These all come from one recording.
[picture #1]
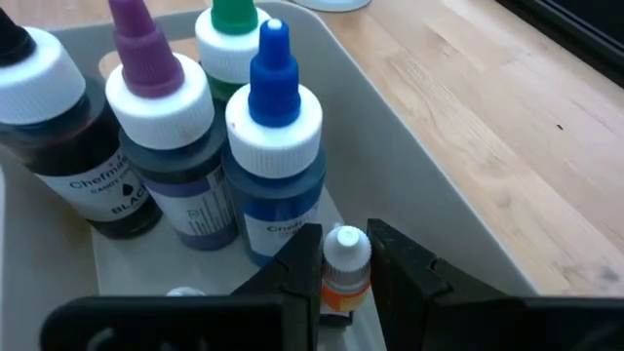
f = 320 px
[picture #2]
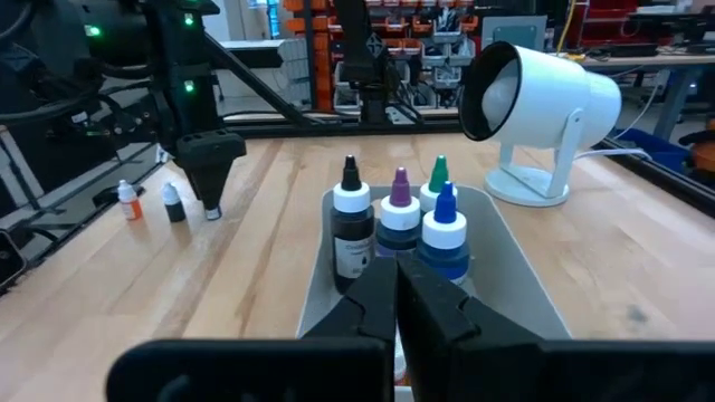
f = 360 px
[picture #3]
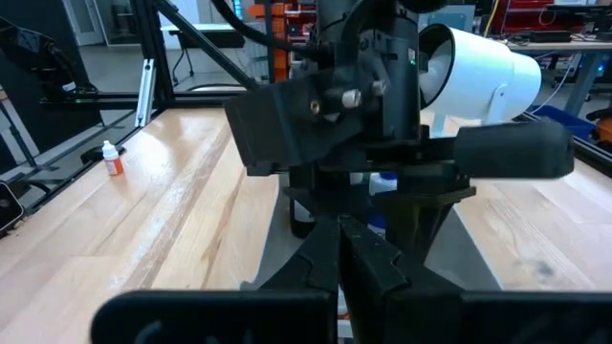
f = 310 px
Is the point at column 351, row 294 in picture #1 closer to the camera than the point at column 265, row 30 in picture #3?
yep
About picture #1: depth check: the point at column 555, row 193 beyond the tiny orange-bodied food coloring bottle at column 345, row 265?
yep
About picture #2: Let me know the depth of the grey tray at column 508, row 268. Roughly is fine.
10 inches
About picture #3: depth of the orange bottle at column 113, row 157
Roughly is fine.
17 inches
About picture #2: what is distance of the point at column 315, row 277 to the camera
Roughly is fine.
10 inches
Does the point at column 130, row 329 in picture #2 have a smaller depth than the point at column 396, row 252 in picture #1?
nope
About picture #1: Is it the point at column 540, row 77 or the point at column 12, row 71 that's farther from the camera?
the point at column 540, row 77
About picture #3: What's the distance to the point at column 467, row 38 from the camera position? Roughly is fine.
14 inches
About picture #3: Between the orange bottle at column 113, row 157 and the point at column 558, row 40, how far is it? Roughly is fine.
106 inches
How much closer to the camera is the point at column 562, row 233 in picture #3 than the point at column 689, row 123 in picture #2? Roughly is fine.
98 inches
